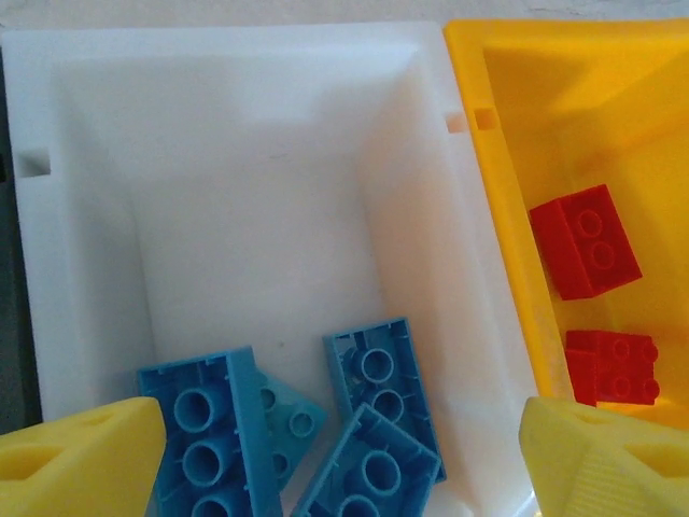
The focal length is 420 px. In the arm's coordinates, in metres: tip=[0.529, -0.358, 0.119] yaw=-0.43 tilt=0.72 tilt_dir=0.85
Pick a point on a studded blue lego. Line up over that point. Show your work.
Studded blue lego: at (371, 360)
Where the gripper would land: (295, 395)
Offset right in the picture ≈ 0.031 m
Offset up in the picture ≈ 0.012 m
Picture right, in the arm's axes = (cos(yaw), sin(yaw)) = (cos(-0.43), sin(-0.43)) = (0.909, -0.417)
Picture up, in the arm's axes = (-sin(yaw), cos(yaw)) = (0.417, 0.909)
Move = offset right × picture right + offset up × picture up = 0.031 × (0.909, -0.417) + 0.012 × (0.417, 0.909) = (0.033, -0.002) m
Goal = tip + move = (0.529, -0.358) + (0.033, -0.002) = (0.562, -0.360) m
Distance to move = √(0.033² + (-0.002)²) = 0.033 m
Lined up before the move (within 0.02 m)? 0.033 ≥ 0.02, so no
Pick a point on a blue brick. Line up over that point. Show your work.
Blue brick: at (216, 465)
Where the gripper would land: (295, 395)
Offset right in the picture ≈ -0.027 m
Offset up in the picture ≈ -0.019 m
Picture right, in the arm's axes = (cos(yaw), sin(yaw)) = (cos(-0.43), sin(-0.43)) = (0.909, -0.417)
Picture up, in the arm's axes = (-sin(yaw), cos(yaw)) = (0.417, 0.909)
Move = offset right × picture right + offset up × picture up = -0.027 × (0.909, -0.417) + (-0.019) × (0.417, 0.909) = (-0.032, -0.006) m
Goal = tip + move = (0.529, -0.358) + (-0.032, -0.006) = (0.497, -0.364) m
Distance to move = √((-0.032)² + (-0.006)²) = 0.033 m
Lined up before the move (within 0.02 m)? 0.033 ≥ 0.02, so no
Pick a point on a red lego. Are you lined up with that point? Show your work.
Red lego: at (587, 253)
Where the gripper would land: (295, 395)
Offset right in the picture ≈ 0.136 m
Offset up in the picture ≈ 0.060 m
Picture right, in the arm's axes = (cos(yaw), sin(yaw)) = (cos(-0.43), sin(-0.43)) = (0.909, -0.417)
Picture up, in the arm's axes = (-sin(yaw), cos(yaw)) = (0.417, 0.909)
Move = offset right × picture right + offset up × picture up = 0.136 × (0.909, -0.417) + 0.060 × (0.417, 0.909) = (0.149, -0.002) m
Goal = tip + move = (0.529, -0.358) + (0.149, -0.002) = (0.678, -0.360) m
Distance to move = √(0.149² + (-0.002)²) = 0.149 m
Lined up (within 0.02 m)? 0.149 ≥ 0.02, so no
